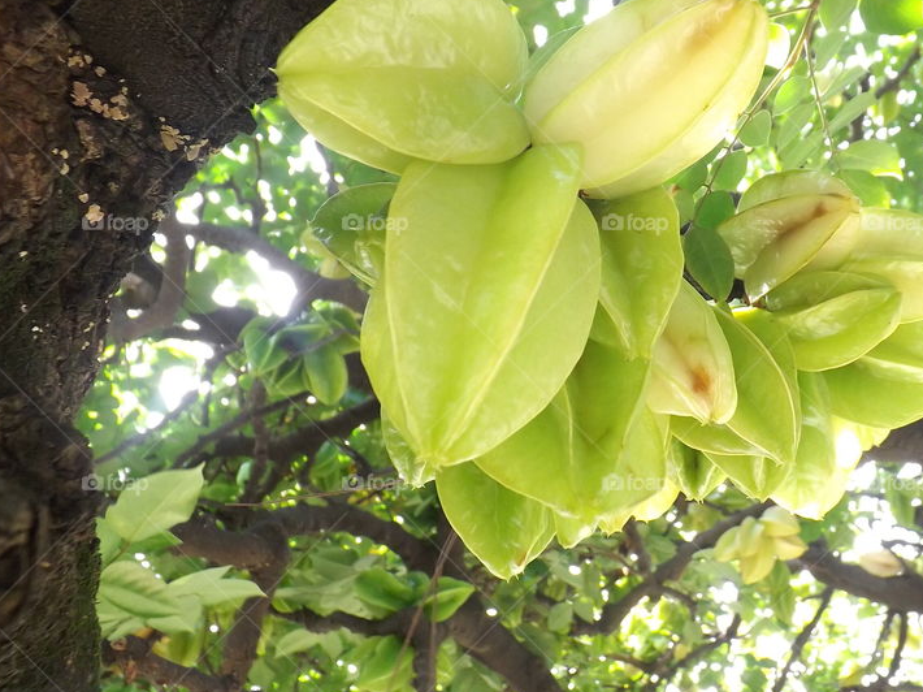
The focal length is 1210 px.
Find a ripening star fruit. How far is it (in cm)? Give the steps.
Location: (481, 301)
Edge pixels: (429, 462), (531, 150)
Size in the image = sqrt((531 - 429)^2 + (462 - 150)^2) = 328 px
True size ≈ 10.0 cm
Distance = focal length * true size / size in the image = 1210 * 10.0 / 328 = 36.9 cm
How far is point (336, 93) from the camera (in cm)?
38.0
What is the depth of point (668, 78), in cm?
39.7
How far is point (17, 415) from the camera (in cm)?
41.0
